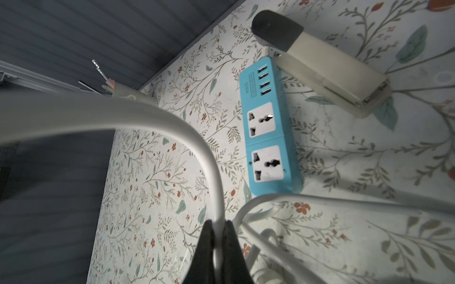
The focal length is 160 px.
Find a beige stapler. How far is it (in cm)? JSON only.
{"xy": [322, 61], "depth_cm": 14.3}
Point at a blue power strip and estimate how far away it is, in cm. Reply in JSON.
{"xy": [268, 138], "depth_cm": 17.7}
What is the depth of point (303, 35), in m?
0.153
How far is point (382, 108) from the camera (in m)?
0.142
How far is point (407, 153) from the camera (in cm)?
12.7
